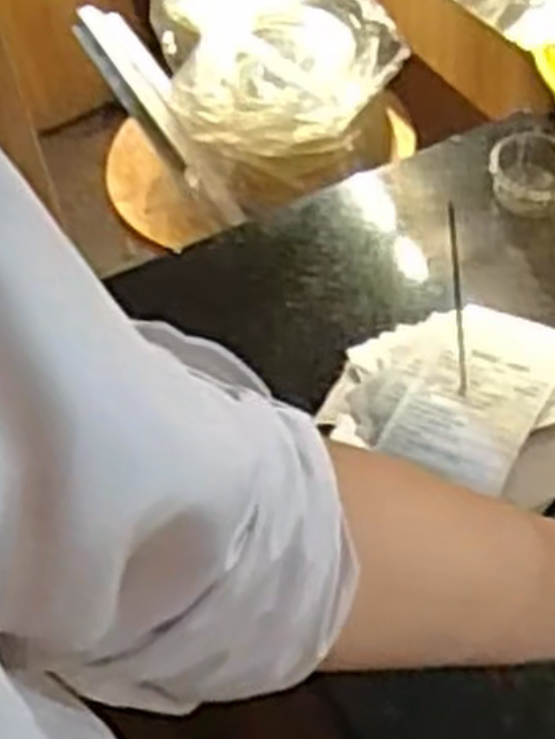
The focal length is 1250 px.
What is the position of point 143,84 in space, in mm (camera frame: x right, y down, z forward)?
(-135, -285, 1237)

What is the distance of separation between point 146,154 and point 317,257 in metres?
0.394

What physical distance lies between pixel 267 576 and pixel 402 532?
0.305ft

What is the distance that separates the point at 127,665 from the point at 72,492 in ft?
0.513

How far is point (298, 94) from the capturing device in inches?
37.92

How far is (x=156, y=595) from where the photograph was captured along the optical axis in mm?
355

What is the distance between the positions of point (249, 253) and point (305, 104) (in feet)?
0.572

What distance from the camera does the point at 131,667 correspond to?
408 millimetres

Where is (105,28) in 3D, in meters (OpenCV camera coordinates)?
(-0.179, -0.354, 1.275)

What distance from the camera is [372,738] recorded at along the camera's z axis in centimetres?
64.1

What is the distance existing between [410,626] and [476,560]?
0.035 m

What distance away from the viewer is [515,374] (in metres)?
0.732

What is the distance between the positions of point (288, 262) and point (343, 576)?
0.436 m

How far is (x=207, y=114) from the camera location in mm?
1033

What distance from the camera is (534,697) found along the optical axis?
0.639 meters

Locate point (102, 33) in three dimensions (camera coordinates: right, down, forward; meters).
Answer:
(-0.182, -0.348, 1.274)

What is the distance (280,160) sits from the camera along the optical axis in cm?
104.2

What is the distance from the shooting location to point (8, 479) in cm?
25.1
